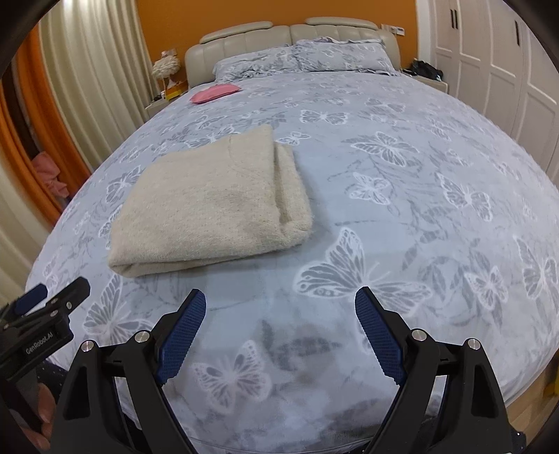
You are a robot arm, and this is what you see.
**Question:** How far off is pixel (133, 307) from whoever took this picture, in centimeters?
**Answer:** About 21.2 cm.

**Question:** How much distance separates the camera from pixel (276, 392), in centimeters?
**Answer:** About 14.4 cm.

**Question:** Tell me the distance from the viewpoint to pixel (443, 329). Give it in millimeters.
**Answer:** About 149 mm.

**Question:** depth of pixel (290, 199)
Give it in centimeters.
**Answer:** About 22.4 cm.

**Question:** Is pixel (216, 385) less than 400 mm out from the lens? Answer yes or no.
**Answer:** Yes.

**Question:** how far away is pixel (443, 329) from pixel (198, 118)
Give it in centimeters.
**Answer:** About 85.2 cm.

